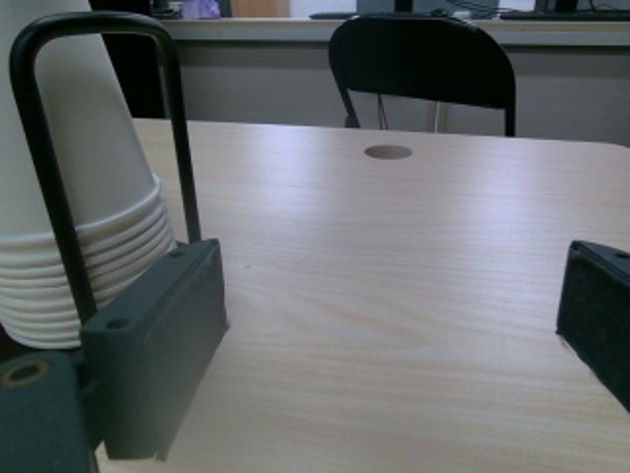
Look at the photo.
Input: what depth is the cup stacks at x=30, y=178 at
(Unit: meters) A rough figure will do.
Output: Roughly 0.15 metres from the viewpoint.
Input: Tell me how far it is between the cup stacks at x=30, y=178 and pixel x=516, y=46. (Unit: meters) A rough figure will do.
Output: Just about 1.44 metres.
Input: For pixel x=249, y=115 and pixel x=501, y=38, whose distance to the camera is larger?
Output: Pixel x=249, y=115 is the more distant one.
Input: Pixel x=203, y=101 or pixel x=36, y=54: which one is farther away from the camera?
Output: I'd go with pixel x=203, y=101.
